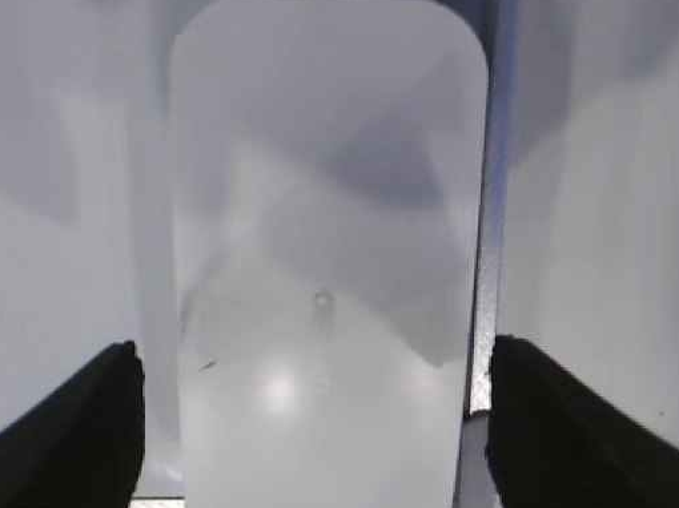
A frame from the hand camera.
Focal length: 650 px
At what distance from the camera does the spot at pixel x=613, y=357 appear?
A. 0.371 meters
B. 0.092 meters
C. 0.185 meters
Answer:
C. 0.185 meters
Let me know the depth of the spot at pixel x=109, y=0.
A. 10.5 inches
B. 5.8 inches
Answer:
B. 5.8 inches
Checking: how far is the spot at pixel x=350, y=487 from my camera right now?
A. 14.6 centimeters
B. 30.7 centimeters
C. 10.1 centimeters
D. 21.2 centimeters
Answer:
A. 14.6 centimeters
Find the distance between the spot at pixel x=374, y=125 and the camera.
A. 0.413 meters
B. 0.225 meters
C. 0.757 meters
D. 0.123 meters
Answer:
D. 0.123 meters
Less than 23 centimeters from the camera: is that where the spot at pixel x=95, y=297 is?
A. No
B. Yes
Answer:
B. Yes
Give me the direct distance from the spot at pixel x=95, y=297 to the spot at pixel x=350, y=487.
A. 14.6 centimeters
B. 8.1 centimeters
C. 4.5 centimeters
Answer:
B. 8.1 centimeters
